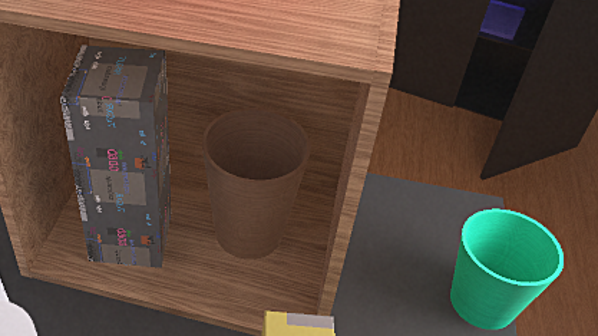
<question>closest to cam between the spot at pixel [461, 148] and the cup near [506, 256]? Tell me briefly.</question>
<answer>The cup near [506, 256] sits closer.</answer>
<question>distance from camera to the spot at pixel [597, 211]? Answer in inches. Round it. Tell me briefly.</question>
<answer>Roughly 79 inches from the viewpoint.</answer>
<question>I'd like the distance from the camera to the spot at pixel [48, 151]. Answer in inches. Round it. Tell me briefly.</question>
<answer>It's 21 inches away.</answer>
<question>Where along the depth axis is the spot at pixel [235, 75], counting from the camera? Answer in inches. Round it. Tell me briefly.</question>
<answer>Roughly 23 inches.</answer>
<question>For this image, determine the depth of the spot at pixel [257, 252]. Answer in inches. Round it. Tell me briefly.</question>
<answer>Somewhere near 23 inches.</answer>
